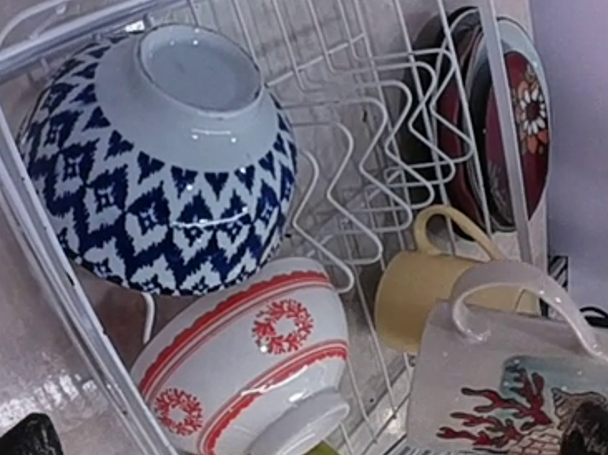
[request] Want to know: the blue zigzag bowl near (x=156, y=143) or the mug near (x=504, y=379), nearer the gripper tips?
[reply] the blue zigzag bowl
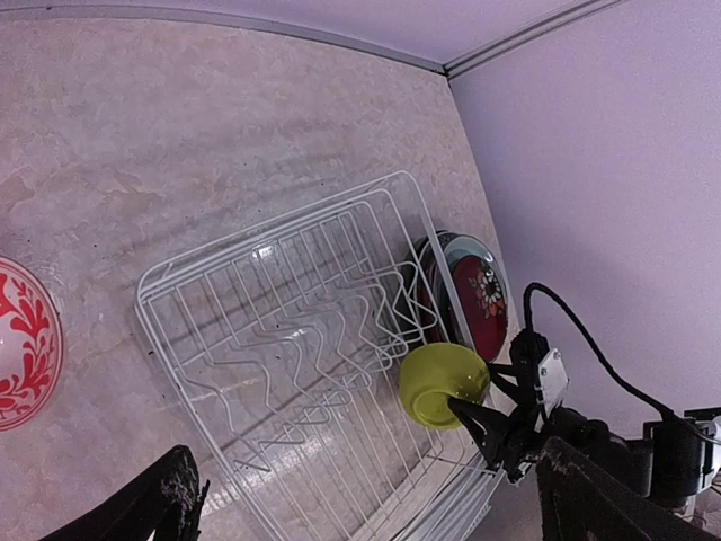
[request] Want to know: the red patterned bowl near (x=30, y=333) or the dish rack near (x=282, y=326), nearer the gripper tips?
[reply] the red patterned bowl
